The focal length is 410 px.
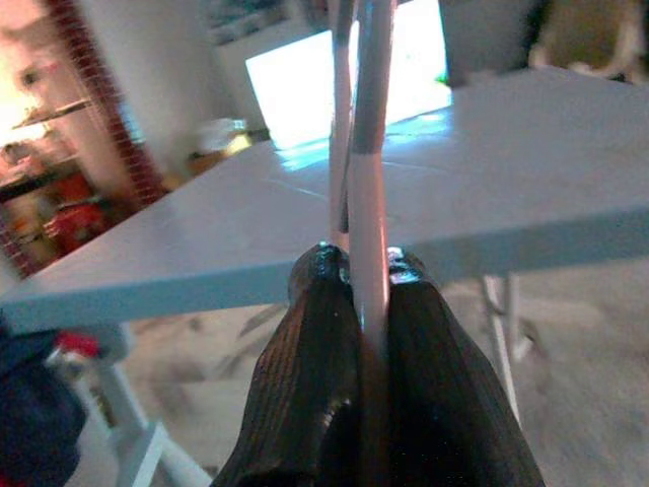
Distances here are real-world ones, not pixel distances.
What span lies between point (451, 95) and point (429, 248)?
0.602 m

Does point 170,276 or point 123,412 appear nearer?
point 170,276

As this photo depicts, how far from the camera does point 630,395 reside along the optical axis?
940 mm

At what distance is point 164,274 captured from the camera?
1.222ft

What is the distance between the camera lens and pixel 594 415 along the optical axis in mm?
920

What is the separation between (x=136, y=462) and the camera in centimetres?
80.9

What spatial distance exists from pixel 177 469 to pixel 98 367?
0.303m

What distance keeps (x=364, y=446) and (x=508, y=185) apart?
1.013 feet

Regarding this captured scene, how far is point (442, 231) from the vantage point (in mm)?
293

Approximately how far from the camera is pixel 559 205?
0.900 feet

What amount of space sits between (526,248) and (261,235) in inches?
8.89

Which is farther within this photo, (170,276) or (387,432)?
(170,276)

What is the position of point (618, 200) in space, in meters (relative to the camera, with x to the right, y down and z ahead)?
(0.188, -0.025, 0.261)

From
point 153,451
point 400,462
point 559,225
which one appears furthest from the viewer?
point 153,451

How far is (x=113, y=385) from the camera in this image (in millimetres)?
859

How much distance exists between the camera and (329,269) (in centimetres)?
7.5

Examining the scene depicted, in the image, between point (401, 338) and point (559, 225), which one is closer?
point (401, 338)

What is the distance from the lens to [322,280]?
7.2cm

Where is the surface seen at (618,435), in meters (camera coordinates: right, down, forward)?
(0.624, 0.417, 0.870)

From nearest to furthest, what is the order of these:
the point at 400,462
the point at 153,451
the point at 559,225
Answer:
the point at 400,462, the point at 559,225, the point at 153,451

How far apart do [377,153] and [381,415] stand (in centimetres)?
4.5

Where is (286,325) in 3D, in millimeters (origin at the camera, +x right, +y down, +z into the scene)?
(-6, 14, 66)

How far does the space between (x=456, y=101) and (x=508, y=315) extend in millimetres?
404
